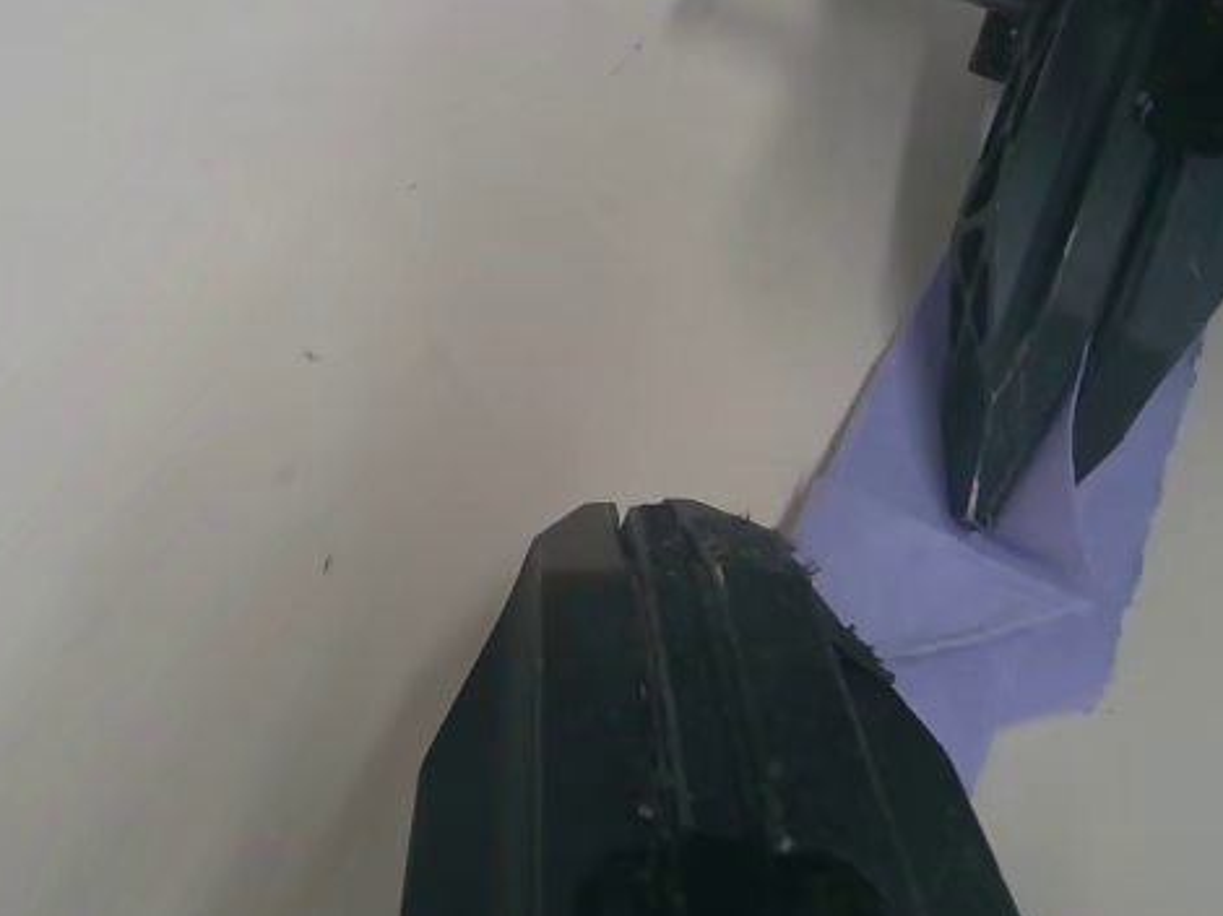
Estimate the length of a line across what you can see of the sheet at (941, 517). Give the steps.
True size: about 4.4 cm
Edges: (812, 475), (1139, 581)
Size in pixels = sqrt((1139 - 812)^2 + (581 - 475)^2) = 344 px
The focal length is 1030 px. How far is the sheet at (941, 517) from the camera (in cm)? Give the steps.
Depth = focal length * true size / size in pixels = 1030 * 4.4 / 344 = 13.2 cm
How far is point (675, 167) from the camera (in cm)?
15.6
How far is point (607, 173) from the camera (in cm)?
15.4
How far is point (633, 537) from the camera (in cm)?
8.1
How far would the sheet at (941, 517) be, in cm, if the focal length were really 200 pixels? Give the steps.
Depth = focal length * true size / size in pixels = 200 * 4.4 / 344 = 2.6 cm
